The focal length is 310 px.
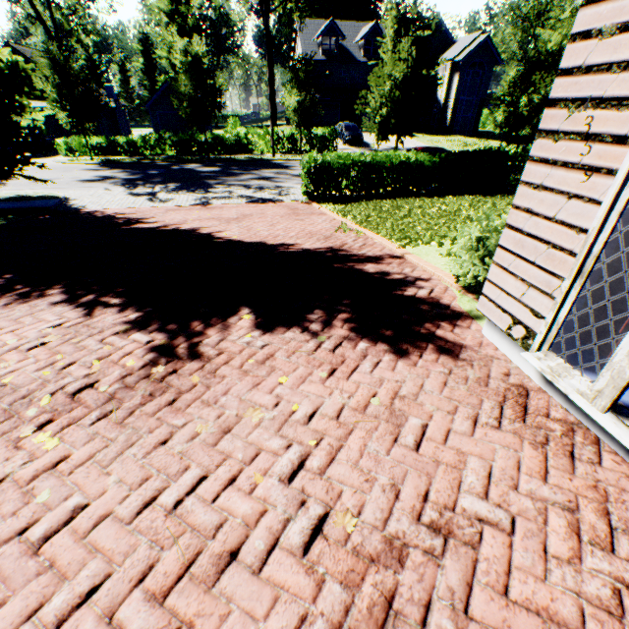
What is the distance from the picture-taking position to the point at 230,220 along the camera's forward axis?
985 centimetres

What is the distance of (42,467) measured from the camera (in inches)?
90.0

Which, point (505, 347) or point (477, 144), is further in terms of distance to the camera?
point (477, 144)

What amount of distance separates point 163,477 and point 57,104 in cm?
2785

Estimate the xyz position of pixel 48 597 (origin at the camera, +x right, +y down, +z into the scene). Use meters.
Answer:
(-1.40, 1.49, 1.66)

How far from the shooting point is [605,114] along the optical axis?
214 cm

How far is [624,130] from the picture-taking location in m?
2.04

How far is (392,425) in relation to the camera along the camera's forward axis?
260 centimetres

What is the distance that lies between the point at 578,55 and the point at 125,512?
4.43 metres

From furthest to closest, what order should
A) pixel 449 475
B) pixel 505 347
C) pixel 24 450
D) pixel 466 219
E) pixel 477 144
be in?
pixel 477 144 > pixel 466 219 > pixel 505 347 > pixel 24 450 > pixel 449 475

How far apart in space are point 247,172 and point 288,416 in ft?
65.1

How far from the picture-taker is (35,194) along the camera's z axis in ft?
45.6

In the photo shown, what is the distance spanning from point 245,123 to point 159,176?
68.2 metres

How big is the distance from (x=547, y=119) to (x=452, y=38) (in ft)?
159

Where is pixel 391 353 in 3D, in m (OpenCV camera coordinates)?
(0.84, 0.42, 3.43)

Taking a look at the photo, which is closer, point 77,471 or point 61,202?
point 77,471

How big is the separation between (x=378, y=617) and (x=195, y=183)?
18.5m

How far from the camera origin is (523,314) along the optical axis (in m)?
2.97

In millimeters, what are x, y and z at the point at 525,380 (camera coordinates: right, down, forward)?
(2046, 644, 3053)

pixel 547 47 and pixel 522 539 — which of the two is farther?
pixel 547 47

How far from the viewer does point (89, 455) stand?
93.2 inches

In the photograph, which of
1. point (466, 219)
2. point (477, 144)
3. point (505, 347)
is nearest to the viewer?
point (505, 347)

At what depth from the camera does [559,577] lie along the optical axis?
1.72 metres
